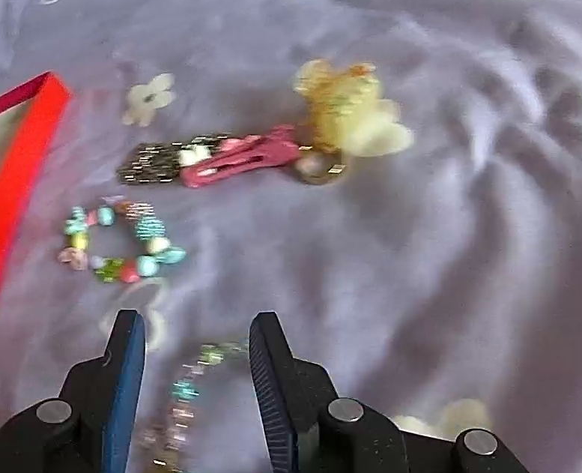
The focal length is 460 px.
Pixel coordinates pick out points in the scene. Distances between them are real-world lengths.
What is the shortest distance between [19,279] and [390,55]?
0.790ft

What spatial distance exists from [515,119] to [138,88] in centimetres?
23.4

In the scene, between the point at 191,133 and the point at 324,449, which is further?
the point at 191,133

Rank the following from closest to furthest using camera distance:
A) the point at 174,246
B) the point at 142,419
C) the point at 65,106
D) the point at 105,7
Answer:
the point at 142,419 < the point at 174,246 < the point at 65,106 < the point at 105,7

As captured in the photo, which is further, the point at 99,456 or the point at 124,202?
the point at 124,202

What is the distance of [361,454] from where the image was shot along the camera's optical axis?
71 millimetres

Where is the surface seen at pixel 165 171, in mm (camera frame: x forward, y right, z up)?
(239, -67, 35)

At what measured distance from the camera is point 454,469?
7.2 cm

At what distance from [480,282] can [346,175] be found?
0.08m

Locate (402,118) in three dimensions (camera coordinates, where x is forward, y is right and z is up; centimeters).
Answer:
(21.4, 5.6, 5.5)

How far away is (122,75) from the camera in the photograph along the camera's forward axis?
300 millimetres

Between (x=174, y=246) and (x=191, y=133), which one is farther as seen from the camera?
(x=191, y=133)

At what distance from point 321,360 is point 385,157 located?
9.6 centimetres

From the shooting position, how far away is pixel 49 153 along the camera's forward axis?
0.936 ft

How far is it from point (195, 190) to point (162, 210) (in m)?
0.02

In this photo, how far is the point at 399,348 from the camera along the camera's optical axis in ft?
0.51

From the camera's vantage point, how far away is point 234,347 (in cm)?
17.4

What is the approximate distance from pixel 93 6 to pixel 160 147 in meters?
0.22

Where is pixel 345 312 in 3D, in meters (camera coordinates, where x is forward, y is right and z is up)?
(0.170, 0.021, -0.028)

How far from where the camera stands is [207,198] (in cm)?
22.3

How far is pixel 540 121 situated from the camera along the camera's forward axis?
191 mm

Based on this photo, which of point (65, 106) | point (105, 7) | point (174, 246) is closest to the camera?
point (174, 246)

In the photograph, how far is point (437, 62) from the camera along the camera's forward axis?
0.721 feet
